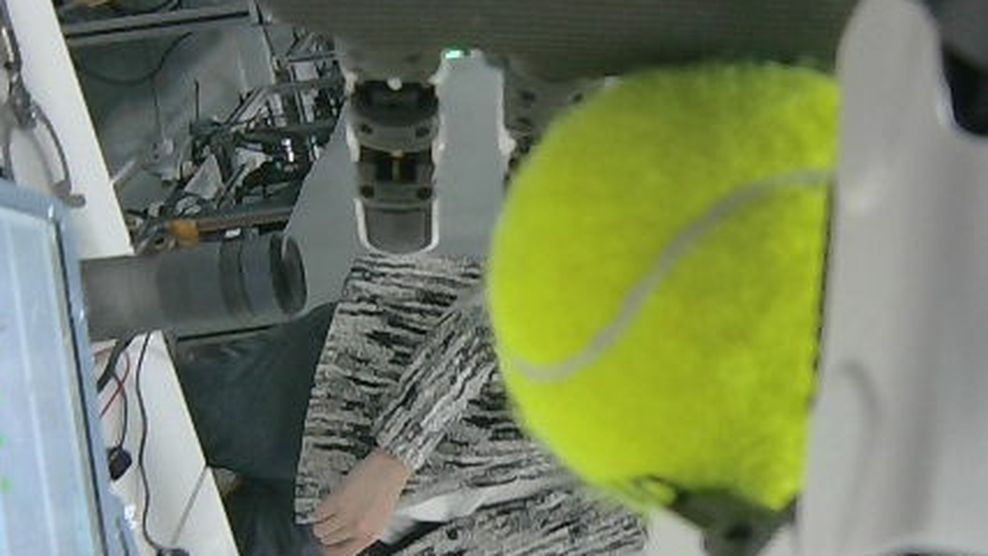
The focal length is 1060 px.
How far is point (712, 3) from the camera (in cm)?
8.9
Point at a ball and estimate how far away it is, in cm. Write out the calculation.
Pixel: (677, 282)
Endpoints: (634, 508), (673, 71)
Size in the image = √((673 - 634)² + (508 - 71)²) = 439 px
Actual size ≈ 4.5 cm
Depth = focal length × actual size / size in the image = 1060 × 4.5 / 439 = 10.9 cm
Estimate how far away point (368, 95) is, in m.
0.20
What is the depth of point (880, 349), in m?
0.07
